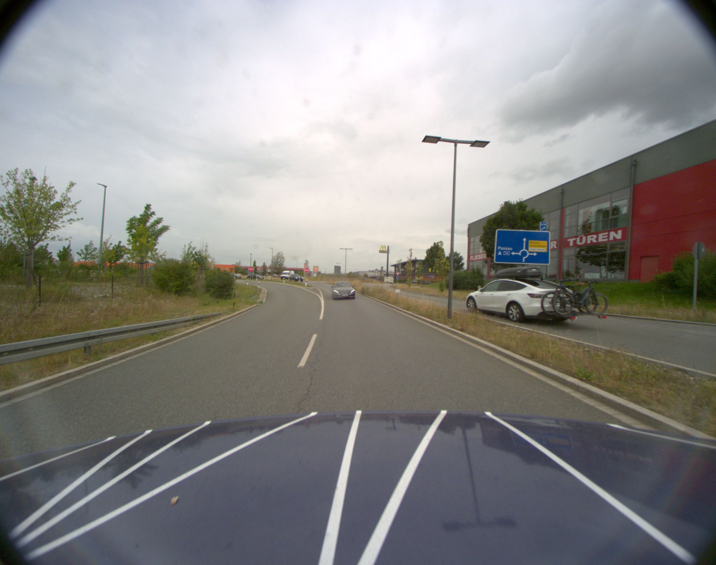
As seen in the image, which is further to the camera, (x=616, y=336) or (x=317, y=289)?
(x=317, y=289)

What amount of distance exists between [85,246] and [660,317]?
69579mm

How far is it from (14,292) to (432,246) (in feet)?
156

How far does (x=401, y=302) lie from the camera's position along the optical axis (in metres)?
15.9

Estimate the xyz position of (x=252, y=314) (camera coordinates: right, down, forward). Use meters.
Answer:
(-5.58, 1.54, 13.06)

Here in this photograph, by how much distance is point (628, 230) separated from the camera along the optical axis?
21.4 m

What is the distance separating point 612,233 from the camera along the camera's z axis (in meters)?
22.7

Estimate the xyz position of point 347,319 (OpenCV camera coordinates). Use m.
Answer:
(-0.54, 1.49, 10.87)

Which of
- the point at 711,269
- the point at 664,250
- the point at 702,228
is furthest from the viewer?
the point at 664,250

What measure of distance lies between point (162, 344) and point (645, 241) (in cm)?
3176

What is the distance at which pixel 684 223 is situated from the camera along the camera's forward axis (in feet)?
58.9

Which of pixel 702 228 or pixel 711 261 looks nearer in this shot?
pixel 711 261

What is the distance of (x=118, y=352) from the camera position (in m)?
6.00

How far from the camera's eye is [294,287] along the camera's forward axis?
37.4m

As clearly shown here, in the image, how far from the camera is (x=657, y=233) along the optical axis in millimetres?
19440

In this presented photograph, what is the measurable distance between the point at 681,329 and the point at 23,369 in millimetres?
16475

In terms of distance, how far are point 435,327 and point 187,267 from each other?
17.1 m

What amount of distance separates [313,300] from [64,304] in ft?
43.6

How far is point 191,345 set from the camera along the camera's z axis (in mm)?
7038

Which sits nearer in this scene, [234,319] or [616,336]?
[616,336]

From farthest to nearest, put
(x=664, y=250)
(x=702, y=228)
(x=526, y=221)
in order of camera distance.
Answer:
(x=526, y=221)
(x=664, y=250)
(x=702, y=228)

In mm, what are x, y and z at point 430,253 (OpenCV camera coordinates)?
(13588, -6124, 48245)

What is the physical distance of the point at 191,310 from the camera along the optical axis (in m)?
13.4
